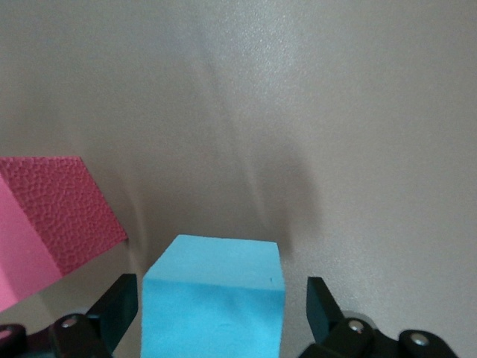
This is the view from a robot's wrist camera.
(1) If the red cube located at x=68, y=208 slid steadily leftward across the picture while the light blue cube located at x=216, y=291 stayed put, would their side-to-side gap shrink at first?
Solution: no
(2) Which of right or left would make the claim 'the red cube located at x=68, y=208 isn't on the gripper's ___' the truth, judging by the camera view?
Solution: right
